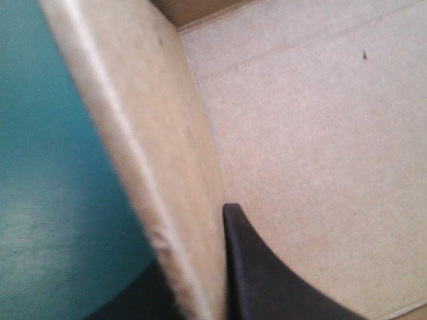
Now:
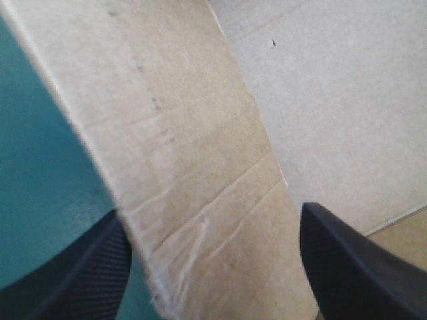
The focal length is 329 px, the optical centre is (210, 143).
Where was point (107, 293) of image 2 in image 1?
on the gripper
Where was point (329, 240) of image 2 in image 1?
on the gripper
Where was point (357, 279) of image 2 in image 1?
on the gripper
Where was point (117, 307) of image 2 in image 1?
on the gripper
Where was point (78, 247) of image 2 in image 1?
on the gripper
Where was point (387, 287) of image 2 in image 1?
on the gripper
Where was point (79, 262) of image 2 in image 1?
on the gripper
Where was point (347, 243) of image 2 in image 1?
on the gripper
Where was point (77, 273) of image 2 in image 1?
on the gripper
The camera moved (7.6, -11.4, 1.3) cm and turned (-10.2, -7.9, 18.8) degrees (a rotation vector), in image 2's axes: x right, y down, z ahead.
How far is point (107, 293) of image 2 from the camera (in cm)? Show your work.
In image 1: it moves with the camera, so can't triangulate
Depth by eye: about 9.7 cm
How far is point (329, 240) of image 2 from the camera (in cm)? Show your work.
In image 1: it moves with the camera, so can't triangulate
Depth by eye: about 9.3 cm
